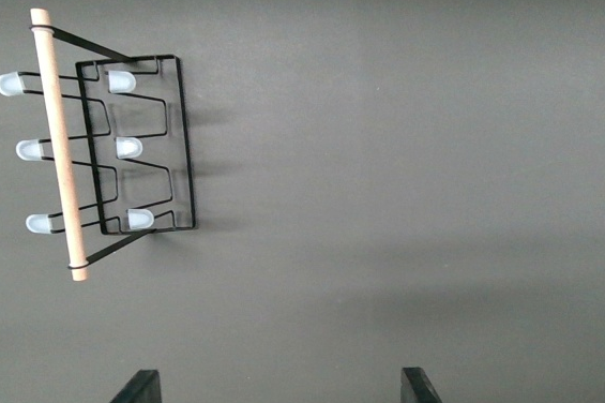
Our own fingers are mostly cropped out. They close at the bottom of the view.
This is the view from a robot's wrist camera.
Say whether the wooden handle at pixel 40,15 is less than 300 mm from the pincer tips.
No
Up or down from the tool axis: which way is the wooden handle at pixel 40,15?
Up
